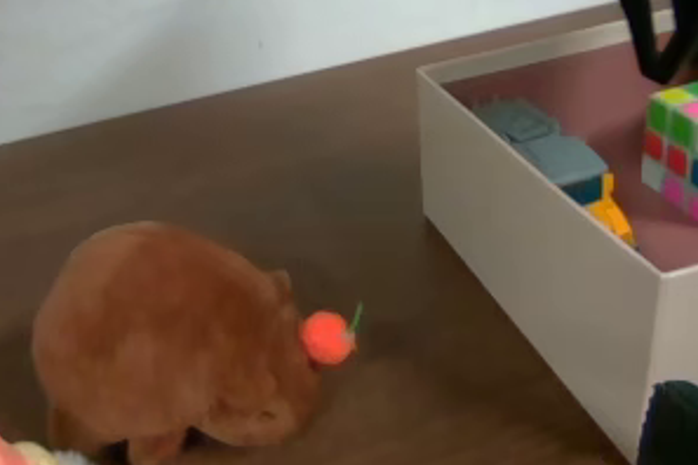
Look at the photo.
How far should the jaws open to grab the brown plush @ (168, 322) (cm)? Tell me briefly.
About 10.4 cm across.

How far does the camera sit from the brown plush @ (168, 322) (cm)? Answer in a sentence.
It's roughly 28.3 cm from the lens.

